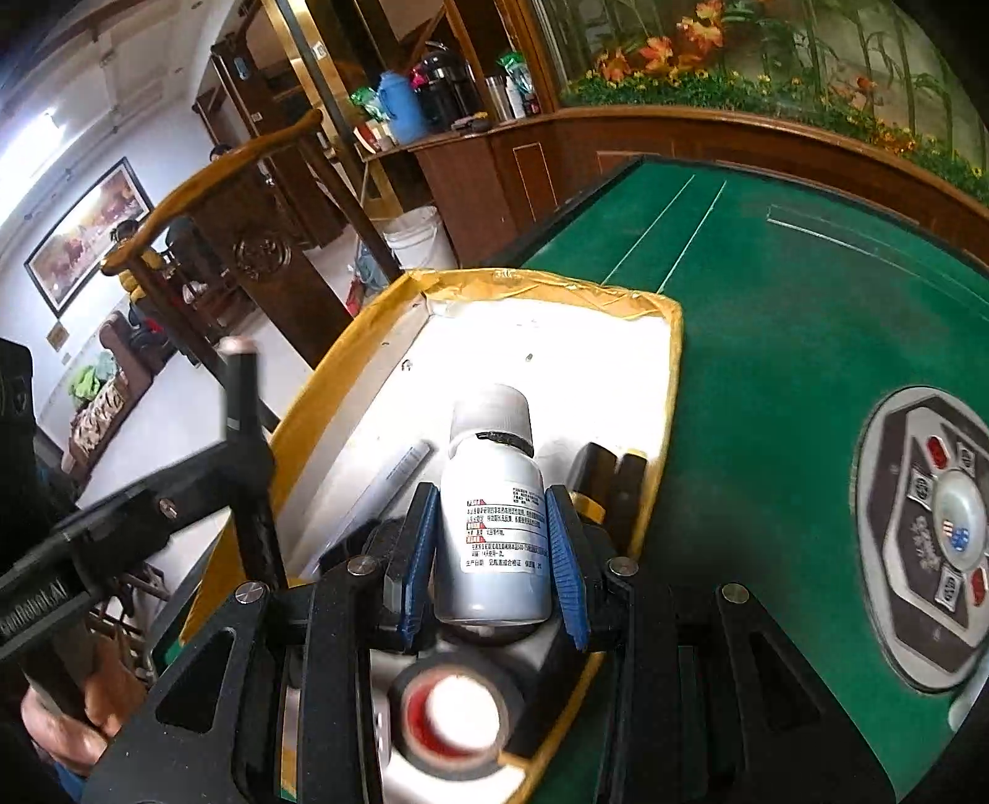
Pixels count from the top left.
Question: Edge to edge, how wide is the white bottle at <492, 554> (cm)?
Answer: Looks like 3.0 centimeters.

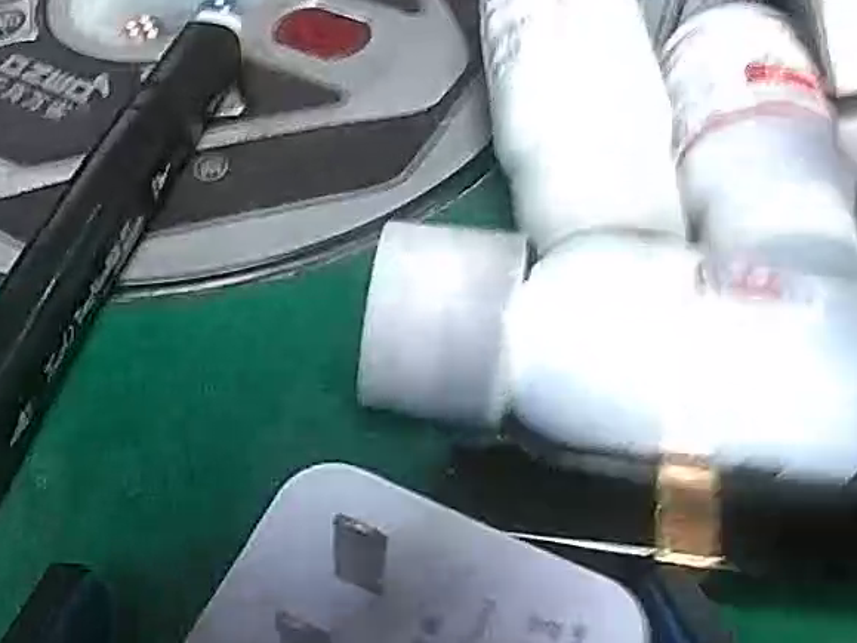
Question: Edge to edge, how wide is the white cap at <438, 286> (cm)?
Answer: Looks like 2.0 centimeters.

